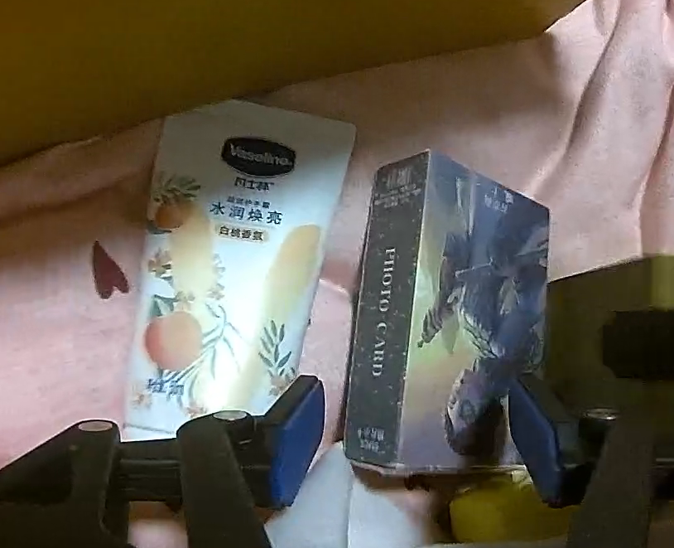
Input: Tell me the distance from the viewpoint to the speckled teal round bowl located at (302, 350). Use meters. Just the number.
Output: speckled teal round bowl not found
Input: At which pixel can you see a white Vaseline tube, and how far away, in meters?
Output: (232, 269), 0.16 m
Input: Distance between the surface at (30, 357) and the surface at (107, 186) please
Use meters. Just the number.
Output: 0.05
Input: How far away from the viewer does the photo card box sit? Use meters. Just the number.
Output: 0.16
